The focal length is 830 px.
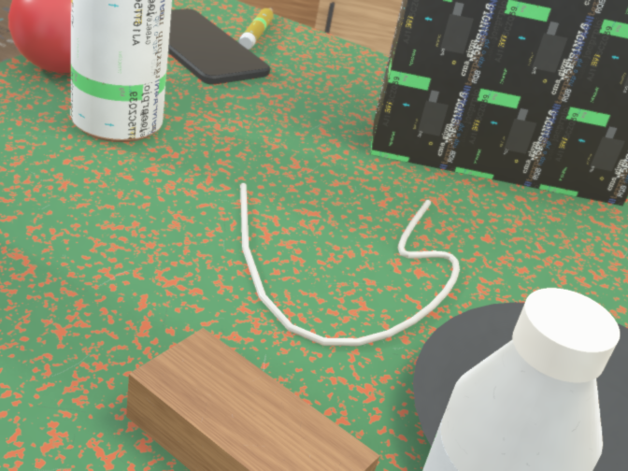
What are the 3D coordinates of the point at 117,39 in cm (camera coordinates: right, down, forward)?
(-12.9, -12.9, 54.2)

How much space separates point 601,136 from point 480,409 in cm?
39.7

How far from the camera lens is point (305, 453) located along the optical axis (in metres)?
0.352

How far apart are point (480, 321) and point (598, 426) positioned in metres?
0.194

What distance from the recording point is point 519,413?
0.262 meters

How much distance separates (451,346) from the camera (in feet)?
1.463

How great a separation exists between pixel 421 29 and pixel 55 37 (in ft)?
0.892

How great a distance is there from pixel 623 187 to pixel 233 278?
32.6 cm

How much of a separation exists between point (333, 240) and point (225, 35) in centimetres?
30.9

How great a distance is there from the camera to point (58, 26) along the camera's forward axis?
2.020ft

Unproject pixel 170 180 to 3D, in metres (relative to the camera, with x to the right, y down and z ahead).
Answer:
(-0.097, -0.037, 0.561)

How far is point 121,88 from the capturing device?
1.846 ft

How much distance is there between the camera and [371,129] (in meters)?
0.676

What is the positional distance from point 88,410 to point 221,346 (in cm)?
6.9

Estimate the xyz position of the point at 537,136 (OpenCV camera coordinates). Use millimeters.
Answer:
(167, -74, 617)

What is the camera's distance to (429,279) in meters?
0.519

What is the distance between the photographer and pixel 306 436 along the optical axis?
0.360m

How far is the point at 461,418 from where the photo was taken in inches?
10.90
